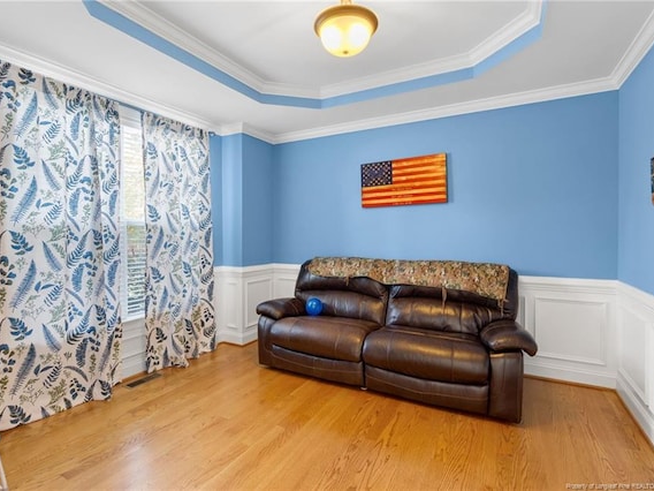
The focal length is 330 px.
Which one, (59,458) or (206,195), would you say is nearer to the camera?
(59,458)

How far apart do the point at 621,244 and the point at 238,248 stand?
3.59 m

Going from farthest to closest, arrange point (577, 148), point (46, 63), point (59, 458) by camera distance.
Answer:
point (577, 148) > point (46, 63) > point (59, 458)

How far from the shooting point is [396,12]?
7.24 feet

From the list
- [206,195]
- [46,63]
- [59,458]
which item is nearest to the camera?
[59,458]

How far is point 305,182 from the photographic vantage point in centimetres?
421

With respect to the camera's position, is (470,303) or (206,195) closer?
(470,303)

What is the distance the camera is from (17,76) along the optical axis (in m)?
2.24

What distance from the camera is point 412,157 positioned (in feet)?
11.7

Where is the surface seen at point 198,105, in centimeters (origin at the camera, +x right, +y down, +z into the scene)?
(-127, -138, 329)

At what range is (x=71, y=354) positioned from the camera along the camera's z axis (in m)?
2.52

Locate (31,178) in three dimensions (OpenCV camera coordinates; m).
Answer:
(-2.08, -0.47, 2.32)

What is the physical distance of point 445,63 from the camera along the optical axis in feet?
9.27

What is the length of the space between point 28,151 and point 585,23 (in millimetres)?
3733

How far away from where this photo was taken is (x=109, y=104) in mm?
2780

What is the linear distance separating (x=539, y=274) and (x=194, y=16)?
3.42 meters

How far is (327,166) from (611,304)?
3031 millimetres

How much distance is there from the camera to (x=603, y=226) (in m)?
2.84

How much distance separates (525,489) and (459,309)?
1409 millimetres

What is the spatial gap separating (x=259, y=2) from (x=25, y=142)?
6.09 ft

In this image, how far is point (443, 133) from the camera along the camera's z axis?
342 cm

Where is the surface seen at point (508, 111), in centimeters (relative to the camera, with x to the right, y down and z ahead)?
(169, -125, 316)

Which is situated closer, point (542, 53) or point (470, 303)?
point (542, 53)
